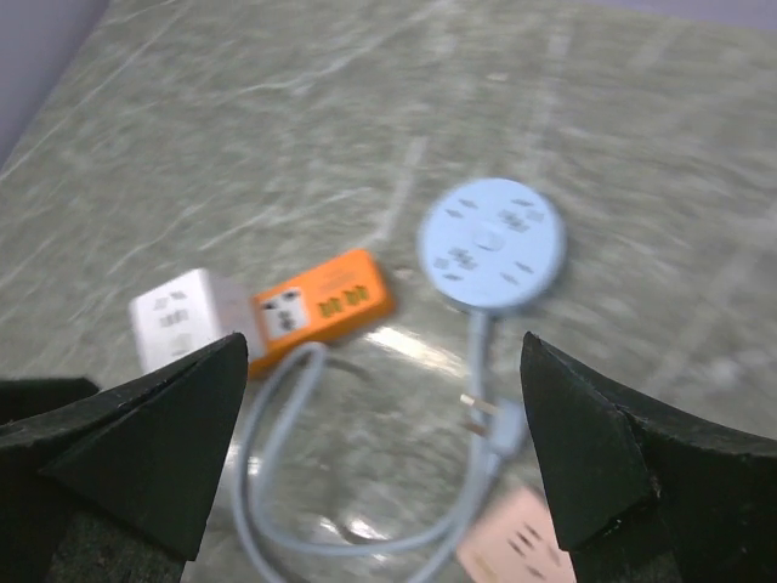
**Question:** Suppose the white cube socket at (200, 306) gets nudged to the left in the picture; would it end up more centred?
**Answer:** no

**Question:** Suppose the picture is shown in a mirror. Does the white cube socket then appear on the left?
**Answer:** no

